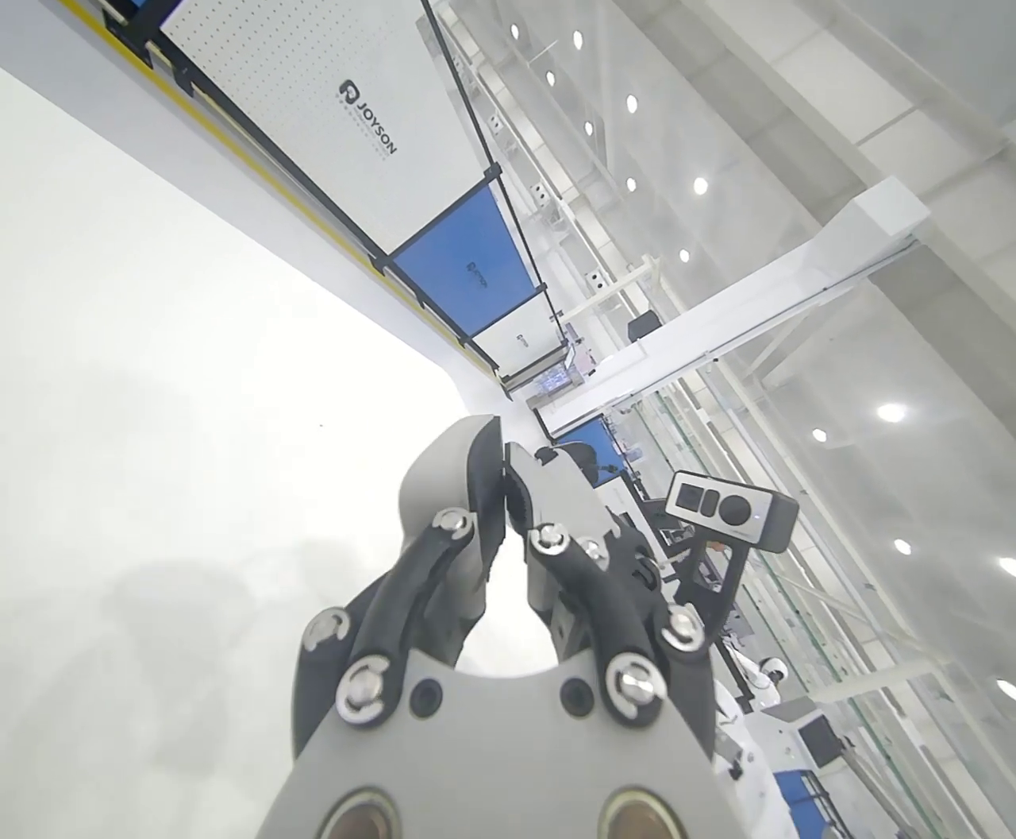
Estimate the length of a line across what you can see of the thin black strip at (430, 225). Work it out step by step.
True size ≈ 78.7 cm
Edges: (392, 259), (499, 166)
Size in pixels = √((499 - 392)² + (259 - 166)²) = 142 px
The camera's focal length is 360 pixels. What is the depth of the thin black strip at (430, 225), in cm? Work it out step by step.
Distance = focal length × true size / size in pixels = 360 × 78.7 / 142 = 199.5 cm
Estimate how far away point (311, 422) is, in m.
0.316
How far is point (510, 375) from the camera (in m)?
3.645
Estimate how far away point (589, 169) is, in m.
4.753
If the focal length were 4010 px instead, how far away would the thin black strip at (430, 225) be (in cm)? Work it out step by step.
Distance = focal length × true size / size in pixels = 4010 × 78.7 / 142 = 2222.4 cm
